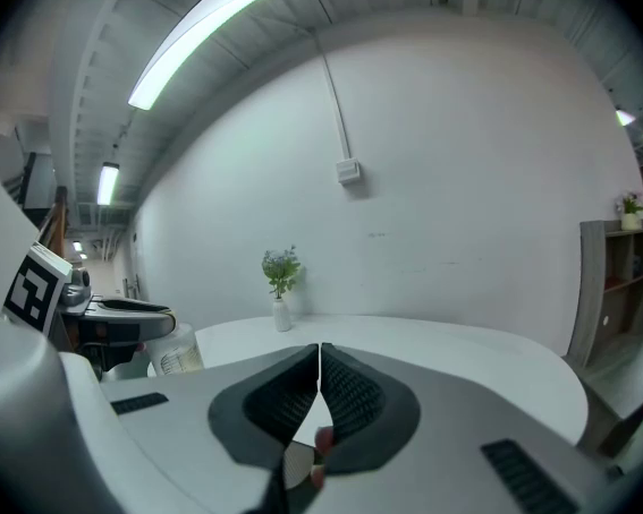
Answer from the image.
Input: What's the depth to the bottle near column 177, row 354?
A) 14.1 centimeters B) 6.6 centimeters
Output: A)
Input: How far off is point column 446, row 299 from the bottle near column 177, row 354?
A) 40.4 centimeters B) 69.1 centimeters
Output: B)
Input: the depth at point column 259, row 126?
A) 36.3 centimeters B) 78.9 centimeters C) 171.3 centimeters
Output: B)
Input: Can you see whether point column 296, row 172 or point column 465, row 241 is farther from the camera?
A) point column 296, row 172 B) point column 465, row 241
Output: A)
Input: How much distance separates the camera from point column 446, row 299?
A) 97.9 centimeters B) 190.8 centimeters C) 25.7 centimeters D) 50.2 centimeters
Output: D)
